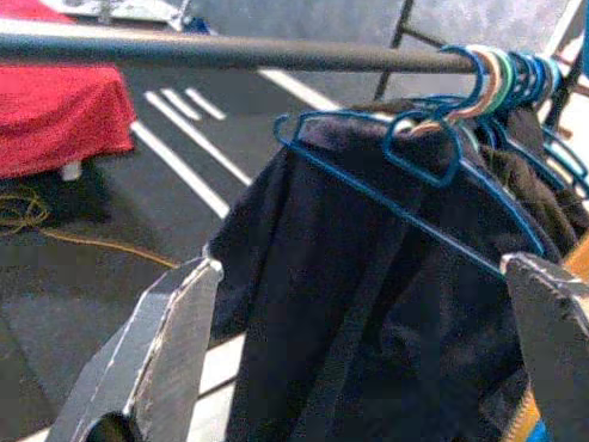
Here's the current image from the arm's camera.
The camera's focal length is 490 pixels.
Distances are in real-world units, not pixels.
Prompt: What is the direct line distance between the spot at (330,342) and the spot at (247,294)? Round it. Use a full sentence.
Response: The estimated distance from the spot at (247,294) to the spot at (330,342) is 4 inches.

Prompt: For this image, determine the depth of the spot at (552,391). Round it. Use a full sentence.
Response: The spot at (552,391) appears at a camera distance of 3 inches.

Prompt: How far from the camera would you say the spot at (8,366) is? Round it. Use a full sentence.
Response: The distance from the camera to the spot at (8,366) is 39 inches.

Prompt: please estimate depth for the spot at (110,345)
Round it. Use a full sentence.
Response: In camera coordinates, the spot at (110,345) has a depth of 3 inches.

